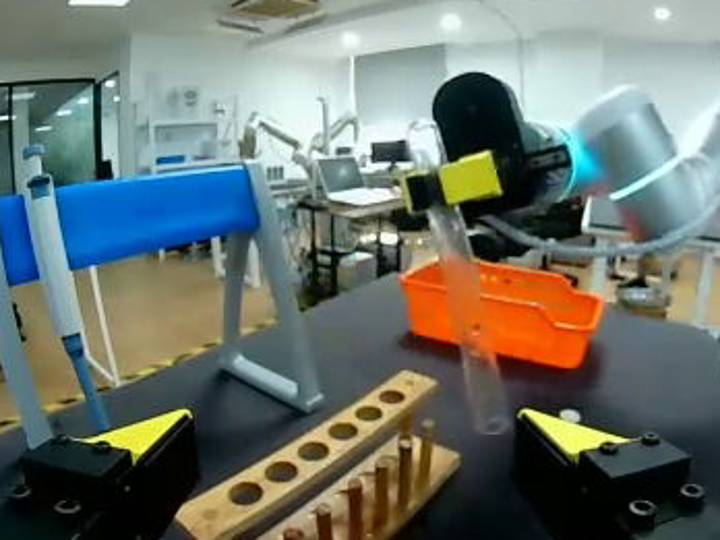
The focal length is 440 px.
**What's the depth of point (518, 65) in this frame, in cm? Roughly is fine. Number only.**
481

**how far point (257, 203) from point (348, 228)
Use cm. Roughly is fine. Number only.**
306

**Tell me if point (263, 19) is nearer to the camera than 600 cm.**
yes

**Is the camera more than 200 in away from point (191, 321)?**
no

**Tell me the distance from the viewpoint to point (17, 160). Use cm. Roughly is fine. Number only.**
413

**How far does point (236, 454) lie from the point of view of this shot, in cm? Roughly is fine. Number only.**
40

